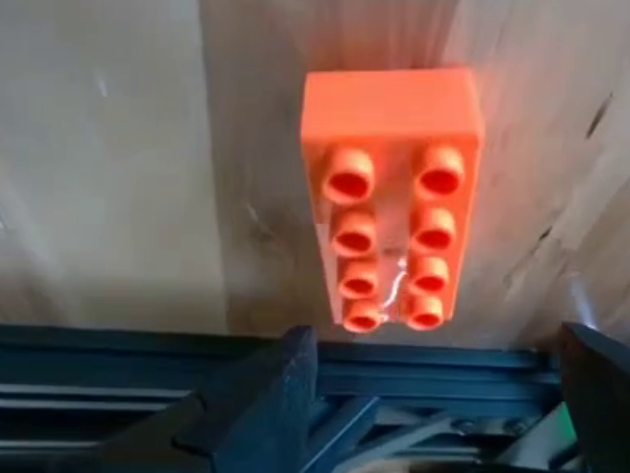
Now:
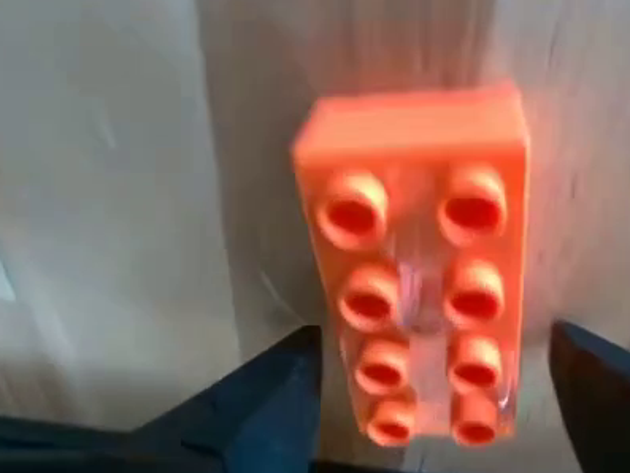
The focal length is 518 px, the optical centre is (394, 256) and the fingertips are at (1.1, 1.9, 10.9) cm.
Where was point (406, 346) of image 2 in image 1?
[377, 264]
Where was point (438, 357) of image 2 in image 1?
[400, 270]
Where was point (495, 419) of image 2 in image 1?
[441, 311]
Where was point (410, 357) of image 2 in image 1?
[379, 271]
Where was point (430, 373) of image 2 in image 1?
[393, 280]
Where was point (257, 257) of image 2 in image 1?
[240, 190]
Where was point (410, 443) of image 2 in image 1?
[375, 329]
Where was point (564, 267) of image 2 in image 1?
[492, 192]
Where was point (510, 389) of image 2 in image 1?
[453, 291]
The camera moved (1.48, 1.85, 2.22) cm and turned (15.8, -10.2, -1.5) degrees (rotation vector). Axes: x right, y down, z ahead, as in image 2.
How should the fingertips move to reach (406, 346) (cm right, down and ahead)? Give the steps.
In image 1: (377, 264)
Lens distortion: small
Corrected for the turn = (377, 264) rotated by (-15.8, 10.2, 1.5) degrees = (469, 413)
Shift in y = 413 − 346 = 67 px
Pixels from centre = 413 − 256 = 157 px
Depth = (focal length × move down − pixels from centre × move ahead) ÷ shift = (518 × 1.85 − 157 × 2.22) ÷ 67 = (958.3 − 348.54) ÷ 67 = 609.76 ÷ 67 = 9.1 cm
Right of the camera = (x − centre x) × depth ÷ focal length = (406 − 394) × 9.1 ÷ 518 = 0.2 cm
Down from the camera = (y − centre y) × depth ÷ focal length = (346 − 256) × 9.1 ÷ 518 = 1.6 cm
From the fingertips = (right, down, depth) − fingertips = (0.2, 1.6, 9.1) − (1.1, 1.9, 10.9) = (-0.9, -0.3, -1.8) cm
Between the fingers? yes
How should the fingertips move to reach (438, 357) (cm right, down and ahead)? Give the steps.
In image 1: (400, 270)
Lens distortion: small
Corrected for the turn = (400, 270) rotated by (-15.8, 10.2, 1.5) degrees = (494, 421)
Shift in y = 421 − 357 = 64 px
Pixels from centre = 421 − 256 = 165 px
Depth = (focal length × move down − pixels from centre × move ahead) ÷ shift = (518 × 1.85 − 165 × 2.22) ÷ 64 = (958.3 − 366.3) ÷ 64 = 592 ÷ 64 = 9.2 cm
Right of the camera = (x − centre x) × depth ÷ focal length = (438 − 394) × 9.2 ÷ 518 = 0.8 cm
Down from the camera = (y − centre y) × depth ÷ focal length = (357 − 256) × 9.2 ÷ 518 = 1.8 cm
From the fingertips = (right, down, depth) − fingertips = (0.8, 1.8, 9.2) − (1.1, 1.9, 10.9) = (-0.3, -0.1, -1.7) cm
Between the fingers? yes
